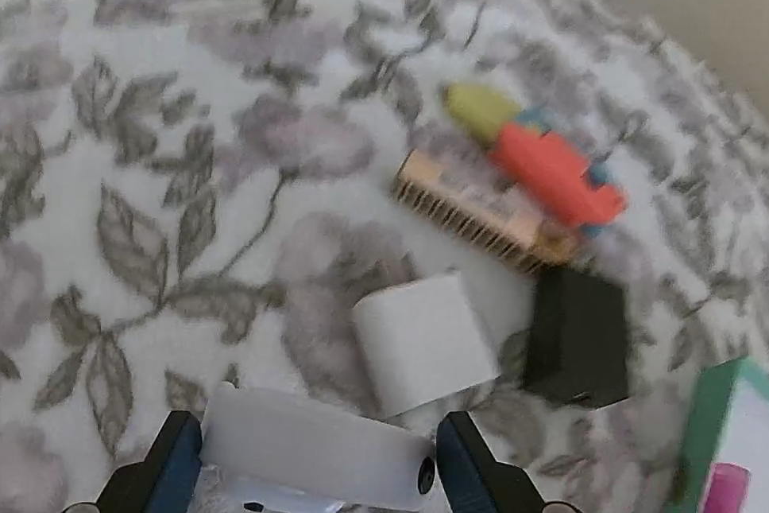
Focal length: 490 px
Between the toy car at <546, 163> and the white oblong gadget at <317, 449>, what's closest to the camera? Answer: white oblong gadget
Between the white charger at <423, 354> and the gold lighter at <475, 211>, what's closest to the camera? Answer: white charger
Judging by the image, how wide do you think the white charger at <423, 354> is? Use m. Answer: 0.04
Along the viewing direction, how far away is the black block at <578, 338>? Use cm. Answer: 17
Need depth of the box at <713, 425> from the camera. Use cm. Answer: 17
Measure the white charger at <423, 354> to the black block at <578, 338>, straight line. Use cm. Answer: 6
